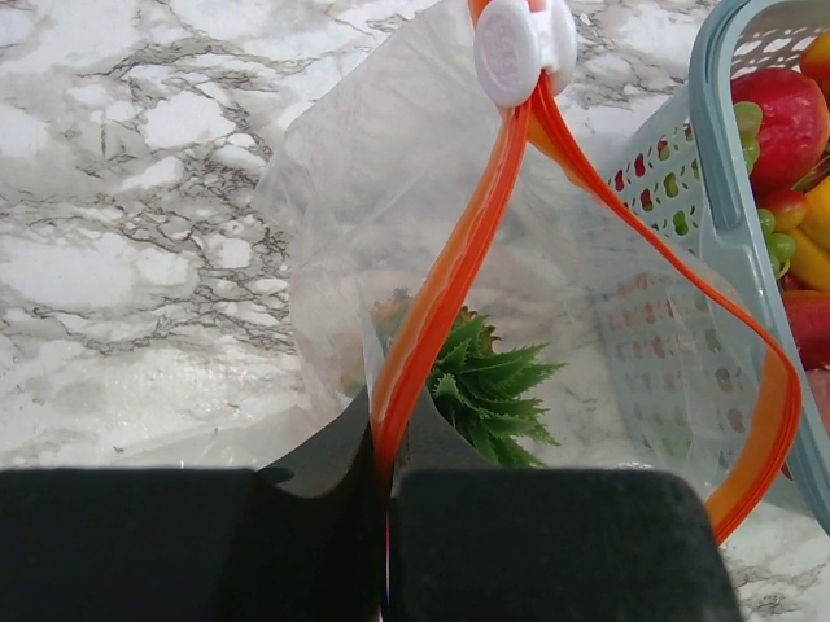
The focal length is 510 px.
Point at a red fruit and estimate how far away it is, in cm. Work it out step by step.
Pixel: (794, 135)
Edges: (772, 68), (797, 179)
Span in pixels = √((797 − 772)² + (179 − 68)²) = 114 px
Real span ≈ 6.6 cm
Distance = focal length × real span / span in pixels = 510 × 6.6 / 114 = 29.5 cm
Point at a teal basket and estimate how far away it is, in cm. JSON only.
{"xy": [681, 178], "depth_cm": 27.2}
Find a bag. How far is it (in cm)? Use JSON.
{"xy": [372, 175], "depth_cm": 37.6}
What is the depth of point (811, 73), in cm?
28.7
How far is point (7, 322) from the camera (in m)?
0.301
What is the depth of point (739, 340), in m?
0.241
